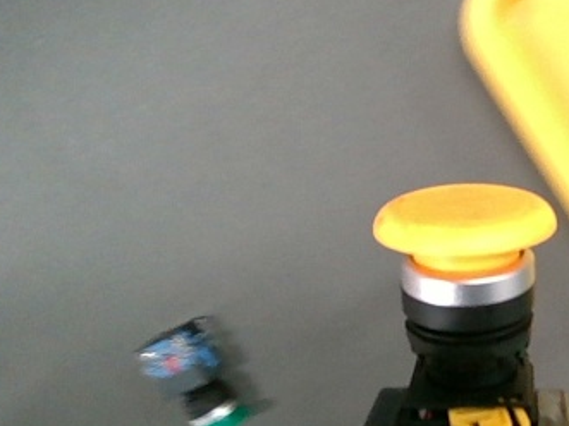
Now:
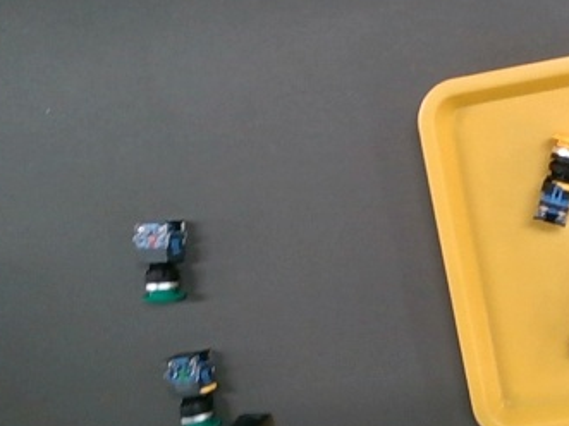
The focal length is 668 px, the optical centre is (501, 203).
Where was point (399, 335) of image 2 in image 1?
[553, 347]
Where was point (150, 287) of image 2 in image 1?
[200, 422]
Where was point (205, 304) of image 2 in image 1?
[280, 409]
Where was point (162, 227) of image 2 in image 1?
[176, 341]
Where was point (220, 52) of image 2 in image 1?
[135, 66]
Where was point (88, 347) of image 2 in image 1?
out of view
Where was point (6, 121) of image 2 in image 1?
out of view
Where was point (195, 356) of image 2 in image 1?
out of view
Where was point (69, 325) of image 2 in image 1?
out of view
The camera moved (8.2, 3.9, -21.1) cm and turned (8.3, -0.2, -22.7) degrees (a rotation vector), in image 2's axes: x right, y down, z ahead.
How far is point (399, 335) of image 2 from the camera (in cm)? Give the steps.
In image 1: (553, 347)
Lens distortion: small
Without the rotation = (553, 347) rotated by (-8.3, 0.2, 22.7) degrees = (476, 460)
Parallax in y = 460 - 335 = 125 px
Pixels from centre = 460 - 203 = 257 px
Depth = (focal length * move down - pixels from centre * move ahead) / parallax = (668 * 3.9 - 257 * (-21.1)) / 125 = (2605.2 - (-5422.7)) / 125 = 8027.9 / 125 = 64.2 cm
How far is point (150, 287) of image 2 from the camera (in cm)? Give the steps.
In image 1: (200, 422)
Lens distortion: small
Without the rotation = (200, 422) rotated by (-8.3, 0.2, 22.7) degrees = (106, 389)
Parallax in y = 389 - 287 = 102 px
Pixels from centre = 389 - 203 = 186 px
Depth = (focal length * move down - pixels from centre * move ahead) / parallax = (668 * 3.9 - 186 * (-21.1)) / 102 = (2605.2 - (-3924.6)) / 102 = 6529.8 / 102 = 64.0 cm
